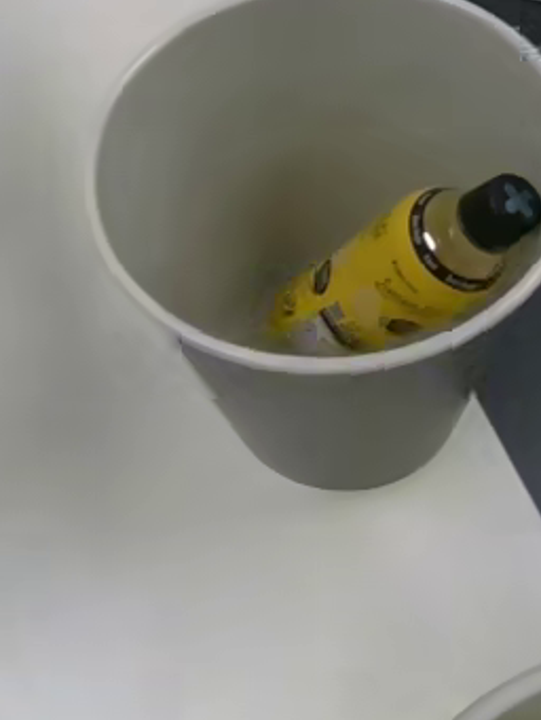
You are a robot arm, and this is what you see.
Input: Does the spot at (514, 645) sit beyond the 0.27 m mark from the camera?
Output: Yes.
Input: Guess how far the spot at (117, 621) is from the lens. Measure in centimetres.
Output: 49.2 cm.
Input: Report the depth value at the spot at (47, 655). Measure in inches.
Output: 19.2 in.
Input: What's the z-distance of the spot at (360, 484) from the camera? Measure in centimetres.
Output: 49.3 cm.
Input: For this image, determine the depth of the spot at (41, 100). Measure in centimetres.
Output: 68.0 cm.
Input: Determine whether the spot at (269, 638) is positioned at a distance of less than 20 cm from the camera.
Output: No.
